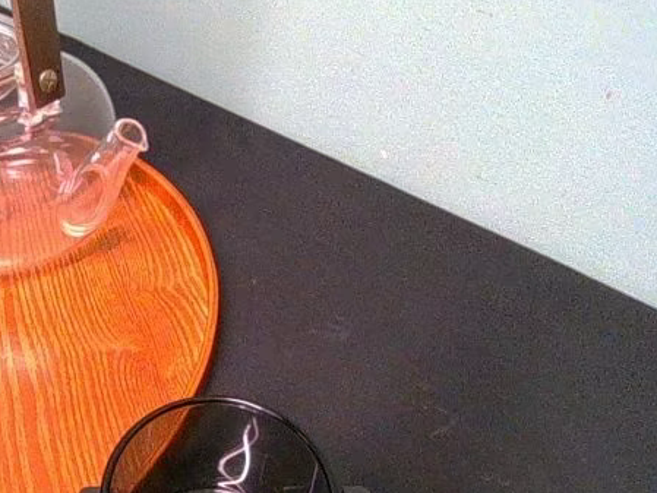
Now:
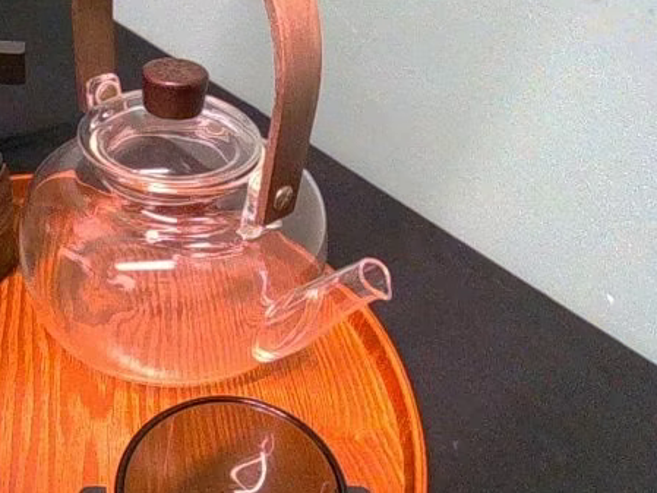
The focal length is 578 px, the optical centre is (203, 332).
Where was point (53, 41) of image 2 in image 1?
out of view
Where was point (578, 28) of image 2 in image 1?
out of view
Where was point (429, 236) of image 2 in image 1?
[237, 127]
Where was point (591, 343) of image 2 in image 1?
[370, 190]
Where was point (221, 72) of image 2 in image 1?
hidden
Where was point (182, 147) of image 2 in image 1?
out of view
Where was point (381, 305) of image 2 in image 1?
[193, 187]
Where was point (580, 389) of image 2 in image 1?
[358, 226]
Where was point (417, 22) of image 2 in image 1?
out of view
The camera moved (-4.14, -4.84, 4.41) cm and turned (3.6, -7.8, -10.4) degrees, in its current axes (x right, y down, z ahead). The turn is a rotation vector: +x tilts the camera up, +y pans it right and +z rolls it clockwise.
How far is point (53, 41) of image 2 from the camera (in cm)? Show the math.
Same point in image 1: out of view, so can't triangulate
Estimated depth: about 60.1 cm
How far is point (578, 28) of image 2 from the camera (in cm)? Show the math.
Same point in image 1: out of view, so can't triangulate
Estimated depth: about 28.1 cm
